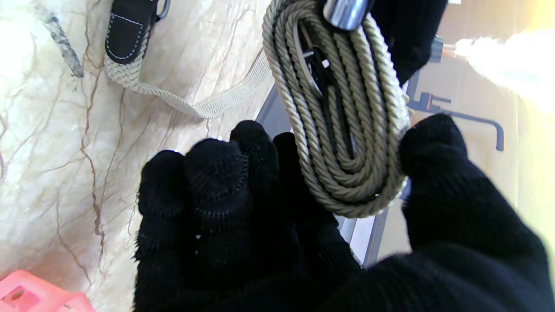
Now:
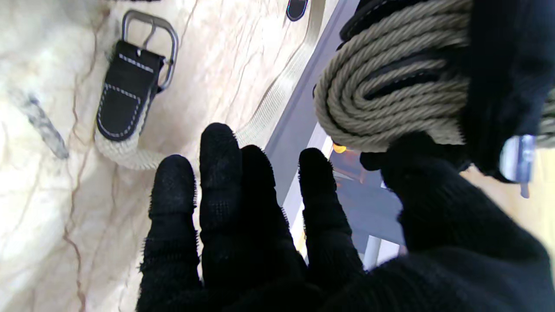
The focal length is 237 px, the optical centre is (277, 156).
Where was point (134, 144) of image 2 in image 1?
[138, 65]
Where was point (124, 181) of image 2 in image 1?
[130, 111]
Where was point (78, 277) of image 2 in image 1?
[93, 191]
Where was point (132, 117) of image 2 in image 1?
[136, 41]
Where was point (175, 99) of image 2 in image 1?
[171, 41]
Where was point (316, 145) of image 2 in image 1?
hidden
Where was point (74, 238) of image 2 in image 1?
[89, 152]
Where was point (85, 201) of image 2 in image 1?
[97, 121]
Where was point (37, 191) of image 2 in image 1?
[59, 101]
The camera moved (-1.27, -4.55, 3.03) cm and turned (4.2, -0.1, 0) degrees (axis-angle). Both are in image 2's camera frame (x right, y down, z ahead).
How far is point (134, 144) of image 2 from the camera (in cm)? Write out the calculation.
In image 1: (138, 65)
Lens distortion: small
Without the rotation = (138, 65) rotated by (-4.2, 0.1, 0) degrees = (142, 85)
Disparity in y = 85 - 144 = -59 px
Pixels from centre = 85 - 156 = -71 px
Depth = (focal length * move down - pixels from centre * move ahead) / disparity = (237 * (-4.55) - (-71) * 3.03) / (-59) = (-1078.35 - (-215.13)) / (-59) = -863.22 / (-59) = 14.6 cm
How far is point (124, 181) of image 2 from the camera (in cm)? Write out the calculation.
In image 1: (130, 111)
Lens distortion: small
Without the rotation = (130, 111) rotated by (-4.2, 0.1, 0) degrees = (132, 129)
Disparity in y = 129 - 181 = -52 px
Pixels from centre = 129 - 156 = -27 px
Depth = (focal length * move down - pixels from centre * move ahead) / disparity = (237 * (-4.55) - (-27) * 3.03) / (-52) = (-1078.35 - (-81.81)) / (-52) = -996.54 / (-52) = 19.2 cm
